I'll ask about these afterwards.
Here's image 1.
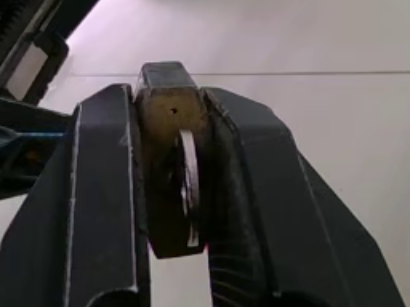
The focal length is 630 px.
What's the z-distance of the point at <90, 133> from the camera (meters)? 0.078
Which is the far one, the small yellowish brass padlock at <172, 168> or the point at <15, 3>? point at <15, 3>
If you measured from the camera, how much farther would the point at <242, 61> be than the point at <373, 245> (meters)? 0.351
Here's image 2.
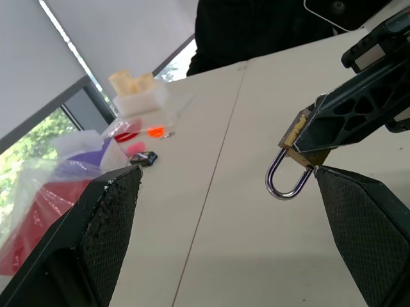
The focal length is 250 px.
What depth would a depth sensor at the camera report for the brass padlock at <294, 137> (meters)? 0.111
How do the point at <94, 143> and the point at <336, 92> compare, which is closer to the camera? point at <336, 92>
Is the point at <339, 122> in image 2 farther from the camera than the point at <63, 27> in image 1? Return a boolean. false
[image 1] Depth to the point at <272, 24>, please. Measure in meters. 0.428
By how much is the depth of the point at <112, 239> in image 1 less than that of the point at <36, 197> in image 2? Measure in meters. 0.271
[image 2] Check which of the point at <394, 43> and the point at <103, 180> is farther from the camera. point at <394, 43>
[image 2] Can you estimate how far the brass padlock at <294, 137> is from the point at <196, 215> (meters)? 0.225
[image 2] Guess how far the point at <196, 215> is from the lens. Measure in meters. 0.314
